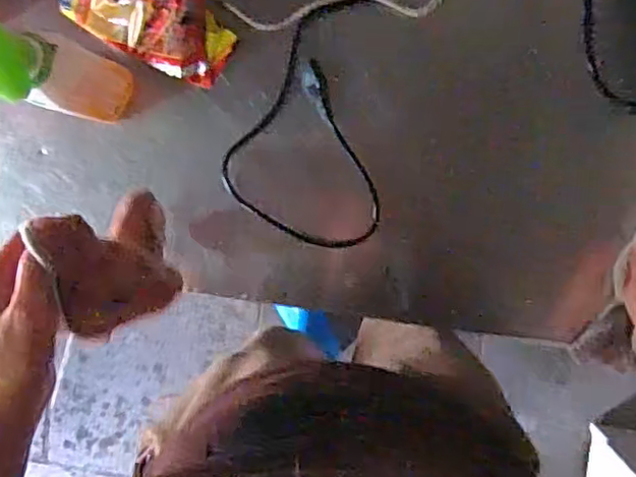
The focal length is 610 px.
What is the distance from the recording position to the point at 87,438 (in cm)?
152.6

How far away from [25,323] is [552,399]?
51.18 inches

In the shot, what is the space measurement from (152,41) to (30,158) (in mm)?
192

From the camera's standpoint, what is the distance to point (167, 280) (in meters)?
0.510

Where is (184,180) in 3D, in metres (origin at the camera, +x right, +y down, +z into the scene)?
(-0.148, -0.064, 0.660)

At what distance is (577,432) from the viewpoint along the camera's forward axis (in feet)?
4.614

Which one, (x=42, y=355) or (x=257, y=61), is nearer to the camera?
(x=42, y=355)

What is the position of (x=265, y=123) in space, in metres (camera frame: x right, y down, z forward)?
(-0.058, -0.121, 0.637)

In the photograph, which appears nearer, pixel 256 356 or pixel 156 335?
pixel 256 356

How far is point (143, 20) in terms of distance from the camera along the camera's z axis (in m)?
0.598

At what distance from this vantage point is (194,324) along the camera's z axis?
4.734 ft

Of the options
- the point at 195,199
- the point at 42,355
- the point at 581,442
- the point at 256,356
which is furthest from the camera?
the point at 581,442

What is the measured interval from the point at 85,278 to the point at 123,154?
251 mm

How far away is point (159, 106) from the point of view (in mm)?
634

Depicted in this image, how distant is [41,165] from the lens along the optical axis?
2.153 ft

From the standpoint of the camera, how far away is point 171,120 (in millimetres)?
638

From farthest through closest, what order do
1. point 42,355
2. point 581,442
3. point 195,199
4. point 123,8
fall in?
point 581,442 > point 195,199 > point 123,8 > point 42,355

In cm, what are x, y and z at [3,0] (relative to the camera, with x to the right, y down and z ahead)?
(-36.0, -27.2, 66.1)

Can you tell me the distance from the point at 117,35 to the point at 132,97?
66 mm

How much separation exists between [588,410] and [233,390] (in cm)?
110.2

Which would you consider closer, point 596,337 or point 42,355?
point 42,355

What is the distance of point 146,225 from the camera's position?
1.747 feet

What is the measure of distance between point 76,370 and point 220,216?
99.1 centimetres
